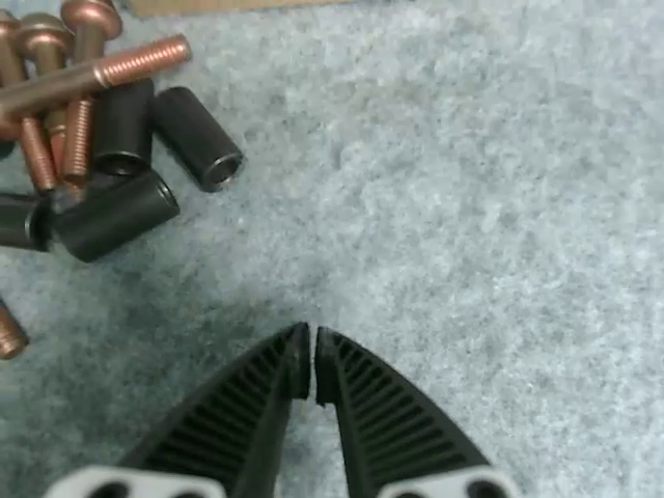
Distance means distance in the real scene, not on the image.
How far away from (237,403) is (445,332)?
0.243ft

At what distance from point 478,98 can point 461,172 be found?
0.101ft

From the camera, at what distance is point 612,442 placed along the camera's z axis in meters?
0.138

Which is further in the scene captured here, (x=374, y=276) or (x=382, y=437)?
(x=374, y=276)

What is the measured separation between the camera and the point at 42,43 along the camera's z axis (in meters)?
0.171

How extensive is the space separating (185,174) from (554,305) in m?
0.132

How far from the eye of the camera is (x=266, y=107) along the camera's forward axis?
0.565 ft

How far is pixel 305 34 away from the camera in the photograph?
0.181 metres

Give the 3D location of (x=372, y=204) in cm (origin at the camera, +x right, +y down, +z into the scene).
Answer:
(1.0, -1.5, 16.0)

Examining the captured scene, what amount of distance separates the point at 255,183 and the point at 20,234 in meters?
0.075

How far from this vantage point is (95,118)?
0.526 feet

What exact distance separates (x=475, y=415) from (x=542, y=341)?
3.1cm

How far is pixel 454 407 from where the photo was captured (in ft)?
0.466

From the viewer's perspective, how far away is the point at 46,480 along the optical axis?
13.9 cm

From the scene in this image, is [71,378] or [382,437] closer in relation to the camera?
[382,437]

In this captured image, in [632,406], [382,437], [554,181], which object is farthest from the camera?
[554,181]

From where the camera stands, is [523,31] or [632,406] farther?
[523,31]

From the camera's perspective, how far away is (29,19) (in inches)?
6.77

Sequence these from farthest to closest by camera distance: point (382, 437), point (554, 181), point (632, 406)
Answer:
point (554, 181)
point (632, 406)
point (382, 437)

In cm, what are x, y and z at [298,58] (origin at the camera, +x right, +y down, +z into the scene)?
(-1.8, -7.2, 17.8)

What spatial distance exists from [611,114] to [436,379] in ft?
0.372

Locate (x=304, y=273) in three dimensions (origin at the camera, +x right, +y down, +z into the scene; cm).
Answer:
(-1.3, 0.8, 15.5)

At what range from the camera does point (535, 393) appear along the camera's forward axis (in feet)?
0.467
